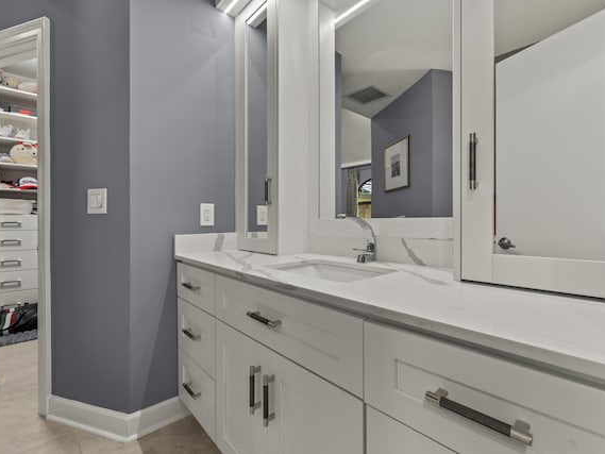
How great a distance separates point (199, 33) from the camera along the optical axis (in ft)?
5.99

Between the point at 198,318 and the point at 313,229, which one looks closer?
the point at 198,318

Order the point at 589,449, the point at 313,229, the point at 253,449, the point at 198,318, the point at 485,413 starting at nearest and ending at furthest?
the point at 589,449 → the point at 485,413 → the point at 253,449 → the point at 198,318 → the point at 313,229

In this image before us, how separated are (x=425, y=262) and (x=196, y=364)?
3.63ft

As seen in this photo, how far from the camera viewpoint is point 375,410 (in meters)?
0.68

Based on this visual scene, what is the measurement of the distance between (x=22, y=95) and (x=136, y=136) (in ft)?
8.85

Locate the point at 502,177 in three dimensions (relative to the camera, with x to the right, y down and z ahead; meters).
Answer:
(0.54, -0.14, 0.88)

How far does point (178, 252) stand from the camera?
172 centimetres

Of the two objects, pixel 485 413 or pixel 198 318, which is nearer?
pixel 485 413

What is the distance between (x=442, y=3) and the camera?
3.91 ft

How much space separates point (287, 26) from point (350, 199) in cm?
95

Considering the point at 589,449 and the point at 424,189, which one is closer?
the point at 589,449

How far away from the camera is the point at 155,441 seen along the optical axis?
1.56 metres

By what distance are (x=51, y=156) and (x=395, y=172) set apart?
5.68 feet

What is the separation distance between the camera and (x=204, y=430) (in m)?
1.51

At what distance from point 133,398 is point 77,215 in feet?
3.10

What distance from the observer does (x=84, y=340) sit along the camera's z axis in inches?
66.7

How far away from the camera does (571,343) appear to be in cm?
44

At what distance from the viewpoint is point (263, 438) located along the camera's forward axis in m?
1.04

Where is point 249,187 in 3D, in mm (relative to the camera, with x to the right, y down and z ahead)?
(-310, -232, 1943)

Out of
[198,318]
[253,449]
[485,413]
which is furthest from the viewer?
[198,318]

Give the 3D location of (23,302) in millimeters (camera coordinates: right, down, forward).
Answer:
(-2630, 714, 3182)

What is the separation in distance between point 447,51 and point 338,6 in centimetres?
69
